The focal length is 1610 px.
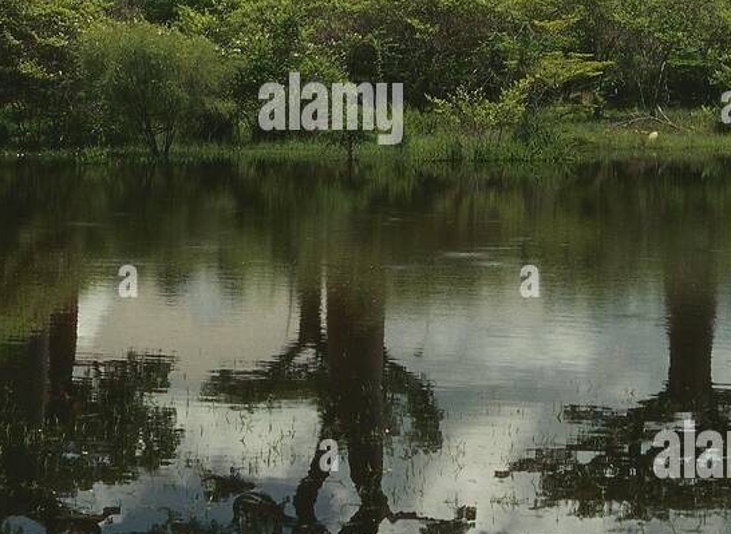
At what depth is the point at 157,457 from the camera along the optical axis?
9968 millimetres

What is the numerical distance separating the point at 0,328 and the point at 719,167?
20756 mm

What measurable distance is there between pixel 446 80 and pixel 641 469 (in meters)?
28.0

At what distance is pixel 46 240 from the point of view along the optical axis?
1997 cm

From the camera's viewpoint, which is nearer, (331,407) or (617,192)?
(331,407)

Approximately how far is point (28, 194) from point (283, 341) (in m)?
13.3

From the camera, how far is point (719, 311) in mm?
15212

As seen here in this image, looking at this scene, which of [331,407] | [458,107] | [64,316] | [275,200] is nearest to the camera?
[331,407]

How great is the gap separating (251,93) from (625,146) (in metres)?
8.64

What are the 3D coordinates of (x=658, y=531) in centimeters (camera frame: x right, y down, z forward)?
(152, 137, 854)

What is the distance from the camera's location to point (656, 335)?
13.9 m

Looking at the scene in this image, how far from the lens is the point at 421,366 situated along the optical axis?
12659 millimetres

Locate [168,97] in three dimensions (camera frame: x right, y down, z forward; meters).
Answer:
(-4.06, -3.49, 32.96)

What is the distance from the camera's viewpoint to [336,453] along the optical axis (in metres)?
10.1

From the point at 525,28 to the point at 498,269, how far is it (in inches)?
795

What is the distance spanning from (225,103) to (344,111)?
2.94m

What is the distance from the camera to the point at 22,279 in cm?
1687

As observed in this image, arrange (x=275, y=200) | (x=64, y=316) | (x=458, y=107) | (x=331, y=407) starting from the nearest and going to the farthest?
1. (x=331, y=407)
2. (x=64, y=316)
3. (x=275, y=200)
4. (x=458, y=107)

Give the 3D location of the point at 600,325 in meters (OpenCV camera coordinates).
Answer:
(2.08, 0.52, 14.39)

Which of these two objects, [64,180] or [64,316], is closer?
[64,316]

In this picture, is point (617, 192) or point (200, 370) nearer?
point (200, 370)

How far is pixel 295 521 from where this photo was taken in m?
8.75

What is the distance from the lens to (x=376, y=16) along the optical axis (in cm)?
3674
